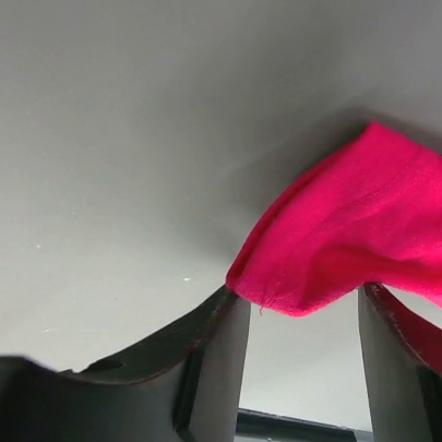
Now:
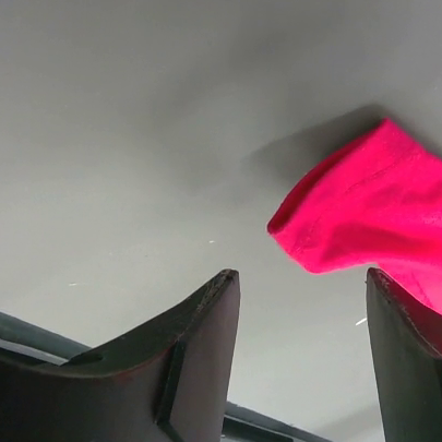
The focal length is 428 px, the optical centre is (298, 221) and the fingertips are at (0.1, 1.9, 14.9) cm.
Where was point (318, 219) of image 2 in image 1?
[289, 258]
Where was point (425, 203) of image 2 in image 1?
out of view
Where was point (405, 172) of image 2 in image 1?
[410, 189]
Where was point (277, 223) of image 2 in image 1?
[238, 270]
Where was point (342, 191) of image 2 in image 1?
[317, 221]
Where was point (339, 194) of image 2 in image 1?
[315, 225]
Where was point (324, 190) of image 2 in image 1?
[292, 223]
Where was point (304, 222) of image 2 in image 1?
[272, 265]
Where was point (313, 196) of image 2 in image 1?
[278, 233]
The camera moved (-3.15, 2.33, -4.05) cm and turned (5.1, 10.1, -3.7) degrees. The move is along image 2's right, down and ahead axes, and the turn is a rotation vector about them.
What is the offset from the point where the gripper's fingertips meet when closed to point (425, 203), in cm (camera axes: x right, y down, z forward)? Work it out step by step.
Match in image 1: out of view, so can't triangulate
Depth ≈ 17.7 cm
Right of the camera = (x − centre x) × depth ÷ focal length = (425 − 298) × 17.7 ÷ 428 = 5.3 cm
Down from the camera = (y − centre y) × depth ÷ focal length = (203 − 221) × 17.7 ÷ 428 = -0.7 cm
From the fingertips = (right, down, depth) − fingertips = (5.3, -0.7, 17.7) − (0.1, 1.9, 14.9) = (5.2, -2.6, 2.8) cm
Would closing now pinch that exact spot? no
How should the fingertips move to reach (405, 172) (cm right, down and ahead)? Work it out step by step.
Match in image 1: (410, 189)
Lens distortion: small
With the camera's turn undone = (410, 189) rotated by (-5.1, -10.1, 3.7) degrees = (333, 232)
Disparity in x = 333 − 405 = -72 px
Pixels from centre = 333 − 298 = 35 px
Depth = (focal length × move right − pixels from centre × move ahead) ÷ disparity = (428 × (-3.15) − 35 × (-4.05)) ÷ (-72) = (-1348.2 − (-141.75)) ÷ (-72) = -1206.45 ÷ (-72) = 16.8 cm
Right of the camera = (x − centre x) × depth ÷ focal length = (405 − 298) × 16.8 ÷ 428 = 4.2 cm
Down from the camera = (y − centre y) × depth ÷ focal length = (172 − 221) × 16.8 ÷ 428 = -1.9 cm
From the fingertips = (right, down, depth) − fingertips = (4.2, -1.9, 16.8) − (0.1, 1.9, 14.9) = (4.1, -3.8, 1.9) cm
Would closing now pinch that exact spot? no
